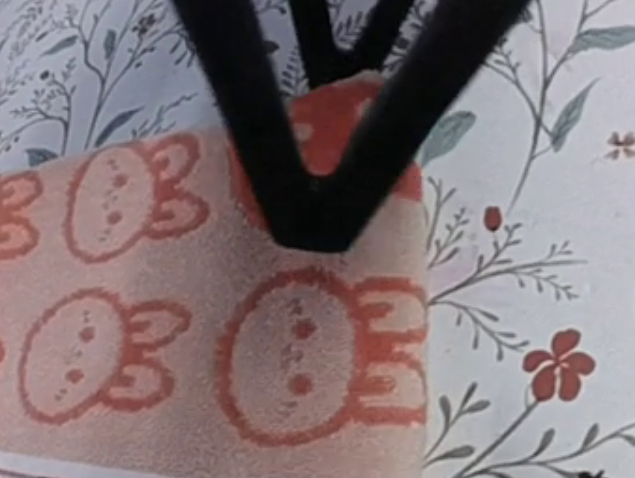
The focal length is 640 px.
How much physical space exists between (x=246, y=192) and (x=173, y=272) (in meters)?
0.034

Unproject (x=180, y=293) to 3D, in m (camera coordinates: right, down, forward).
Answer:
(-0.041, 0.017, 0.189)

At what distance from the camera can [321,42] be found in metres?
0.193

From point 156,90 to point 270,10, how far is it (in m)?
0.063

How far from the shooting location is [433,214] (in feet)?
0.609

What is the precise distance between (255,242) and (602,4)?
0.481ft

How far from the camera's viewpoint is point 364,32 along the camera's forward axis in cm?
19.2

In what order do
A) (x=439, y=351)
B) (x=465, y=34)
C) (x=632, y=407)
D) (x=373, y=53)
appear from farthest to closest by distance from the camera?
1. (x=373, y=53)
2. (x=439, y=351)
3. (x=632, y=407)
4. (x=465, y=34)

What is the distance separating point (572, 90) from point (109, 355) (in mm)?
166

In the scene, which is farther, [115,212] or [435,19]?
[115,212]

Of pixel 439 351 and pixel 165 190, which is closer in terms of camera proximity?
pixel 439 351

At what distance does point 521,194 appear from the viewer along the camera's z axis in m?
0.177

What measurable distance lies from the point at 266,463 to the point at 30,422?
85 millimetres

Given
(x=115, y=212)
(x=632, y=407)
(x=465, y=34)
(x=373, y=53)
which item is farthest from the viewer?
(x=115, y=212)

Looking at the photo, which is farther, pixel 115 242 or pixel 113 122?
pixel 113 122

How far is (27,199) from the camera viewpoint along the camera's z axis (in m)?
0.236

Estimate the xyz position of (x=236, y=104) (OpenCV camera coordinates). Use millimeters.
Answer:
(-13, -21, 100)

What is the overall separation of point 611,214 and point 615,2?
89mm

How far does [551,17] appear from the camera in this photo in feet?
0.678

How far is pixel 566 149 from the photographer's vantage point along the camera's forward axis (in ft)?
0.585

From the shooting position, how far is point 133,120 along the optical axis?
0.269 metres

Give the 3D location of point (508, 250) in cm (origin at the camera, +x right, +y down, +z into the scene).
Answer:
(5.2, 0.3, 17.0)

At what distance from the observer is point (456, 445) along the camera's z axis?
14.8 cm
